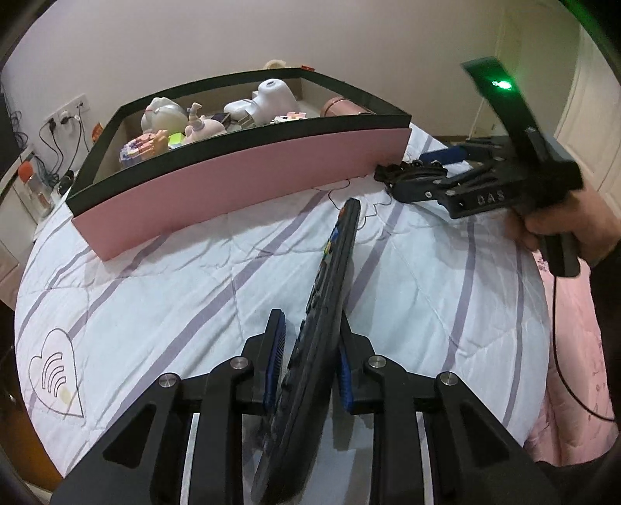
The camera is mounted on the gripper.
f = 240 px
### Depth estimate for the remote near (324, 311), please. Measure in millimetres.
approx. 89 millimetres

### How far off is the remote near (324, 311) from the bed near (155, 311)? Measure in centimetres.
approx. 9.6 centimetres

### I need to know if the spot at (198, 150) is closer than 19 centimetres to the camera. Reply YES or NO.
YES

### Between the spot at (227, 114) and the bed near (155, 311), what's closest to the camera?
the bed near (155, 311)

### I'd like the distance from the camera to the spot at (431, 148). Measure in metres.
approx. 0.253 metres

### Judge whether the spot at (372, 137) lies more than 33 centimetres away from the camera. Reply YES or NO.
NO

